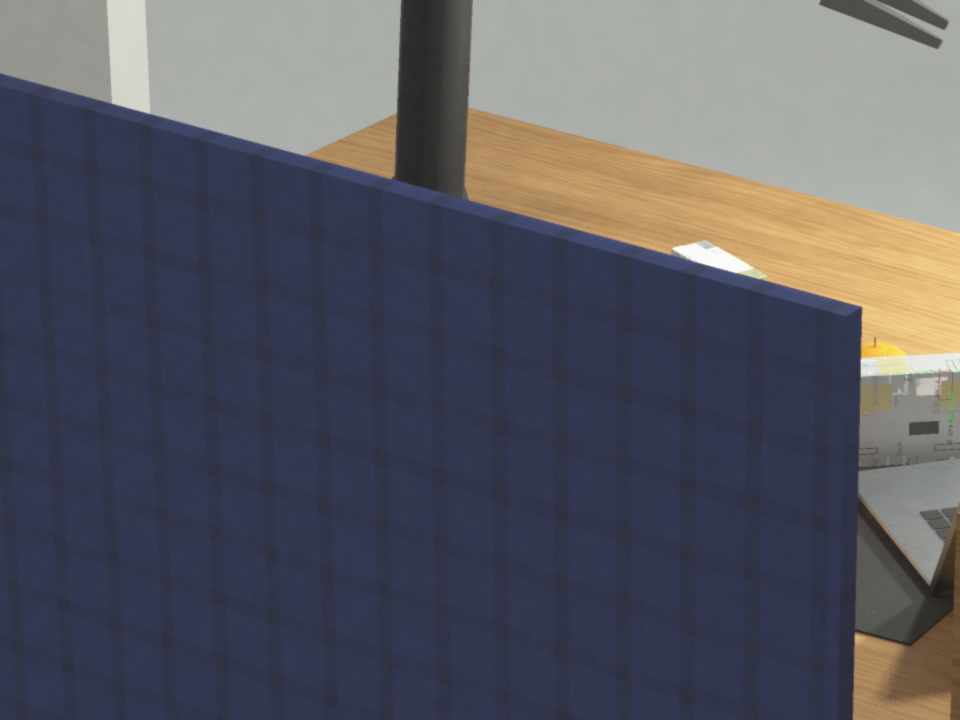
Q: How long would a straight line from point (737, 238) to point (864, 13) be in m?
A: 0.48 m
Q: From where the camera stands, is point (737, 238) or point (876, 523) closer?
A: point (876, 523)
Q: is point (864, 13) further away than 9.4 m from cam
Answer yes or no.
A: no
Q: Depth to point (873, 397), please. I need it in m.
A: 3.86 m
